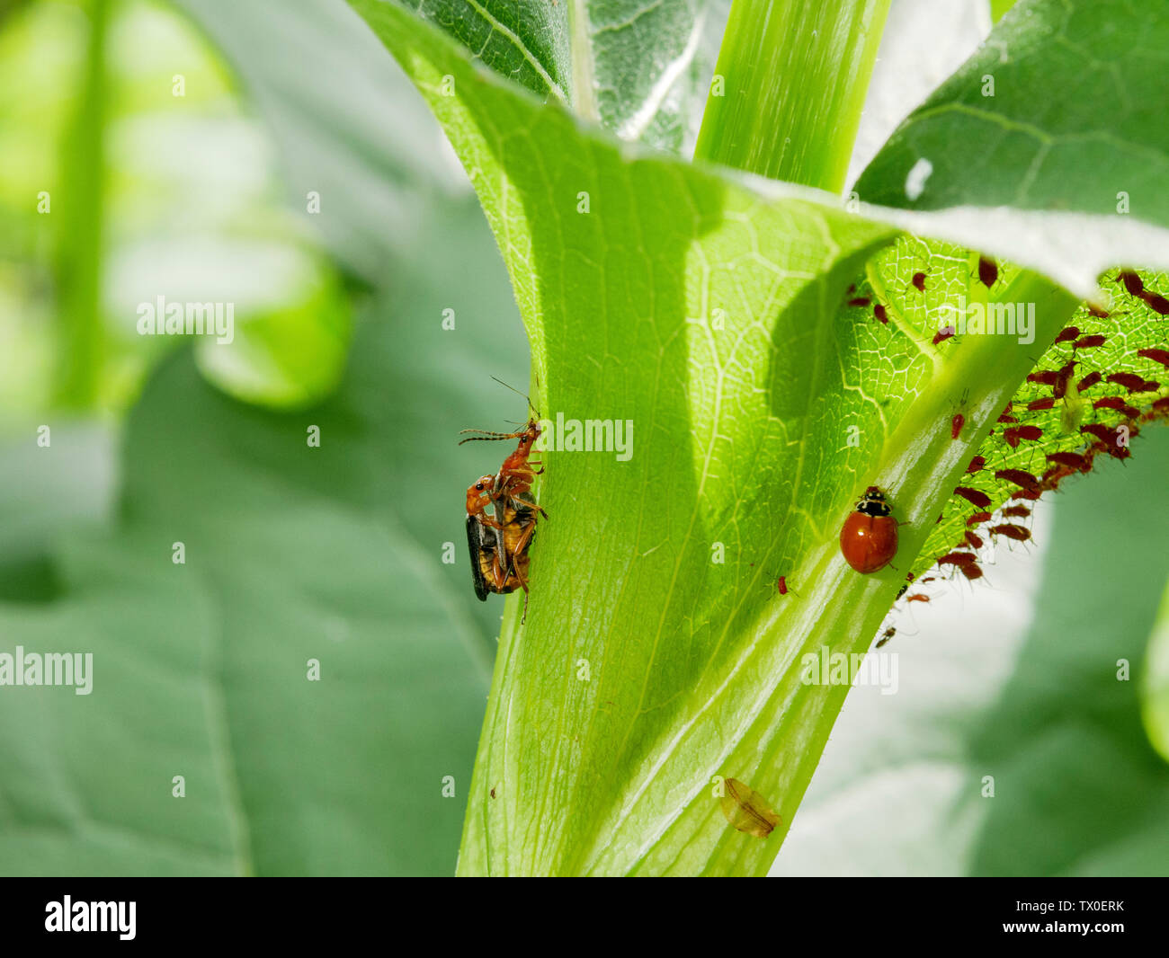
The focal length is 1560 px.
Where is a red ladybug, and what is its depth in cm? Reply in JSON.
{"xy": [870, 533], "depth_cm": 8.7}
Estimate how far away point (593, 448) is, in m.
0.09
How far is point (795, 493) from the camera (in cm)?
8.9
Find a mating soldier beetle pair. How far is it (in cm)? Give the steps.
Position in the image: (506, 515)
Edges: (486, 599), (509, 386)
Span in pixels = √((509 − 486)² + (599 − 386)²) = 214 px
Real span ≈ 1.4 cm
Distance from the camera = focal length × real span / span in pixels = 1560 × 1.4 / 214 = 10.2 cm
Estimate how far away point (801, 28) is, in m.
0.09
